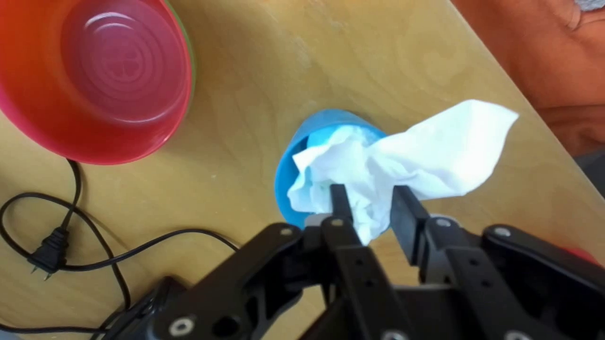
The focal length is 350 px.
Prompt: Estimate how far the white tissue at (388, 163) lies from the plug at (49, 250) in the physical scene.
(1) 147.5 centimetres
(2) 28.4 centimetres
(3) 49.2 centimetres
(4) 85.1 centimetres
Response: 2

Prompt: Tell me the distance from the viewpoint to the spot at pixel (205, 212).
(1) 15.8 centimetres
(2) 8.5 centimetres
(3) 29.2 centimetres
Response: 3

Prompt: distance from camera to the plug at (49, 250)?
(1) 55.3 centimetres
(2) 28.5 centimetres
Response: 2

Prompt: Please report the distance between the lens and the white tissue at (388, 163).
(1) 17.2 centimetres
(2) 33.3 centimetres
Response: 1

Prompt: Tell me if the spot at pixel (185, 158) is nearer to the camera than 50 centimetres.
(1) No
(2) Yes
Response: 2

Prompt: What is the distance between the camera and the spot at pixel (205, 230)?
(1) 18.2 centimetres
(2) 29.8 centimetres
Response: 2

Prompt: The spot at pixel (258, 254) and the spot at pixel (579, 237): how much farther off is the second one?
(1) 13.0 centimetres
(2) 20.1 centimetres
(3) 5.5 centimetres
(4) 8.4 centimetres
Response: 2

